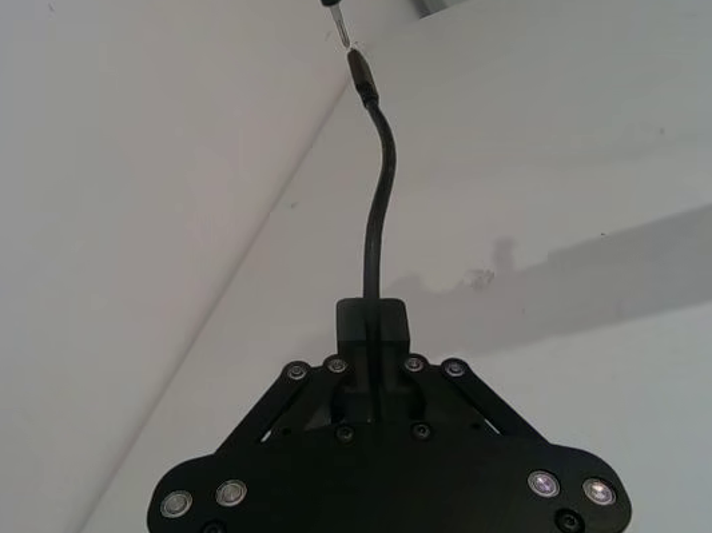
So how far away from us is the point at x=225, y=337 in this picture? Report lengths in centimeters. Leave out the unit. 54.4
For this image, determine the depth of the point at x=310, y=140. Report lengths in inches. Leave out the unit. 30.0
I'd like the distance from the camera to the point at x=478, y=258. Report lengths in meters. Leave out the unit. 0.445
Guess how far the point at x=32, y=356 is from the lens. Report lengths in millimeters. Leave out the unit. 431
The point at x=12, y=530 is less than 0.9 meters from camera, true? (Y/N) Y
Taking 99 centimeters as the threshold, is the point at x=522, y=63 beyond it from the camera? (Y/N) N
